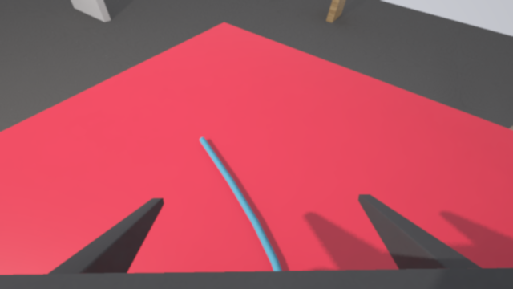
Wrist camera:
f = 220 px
Input: Euclidean distance, fingertips → the point at x=198, y=92?
Output: Distance is 0.220 m.
Input: To aim the TCP right at the point at x=63, y=237, is that up or down in the image?
Output: Go down.
Input: how far to the point at x=55, y=115 from gripper tips in each direction
Output: Should be 0.229 m to the left, 0.017 m up and 0.144 m forward.
Input: Which way is the point at x=63, y=237, left or right of the gripper jaws?
Output: It's left for the point at x=63, y=237.
Input: From the fingertips, how far forward (along the gripper axis) is the point at x=63, y=237?
Output: I'd say 0.038 m.
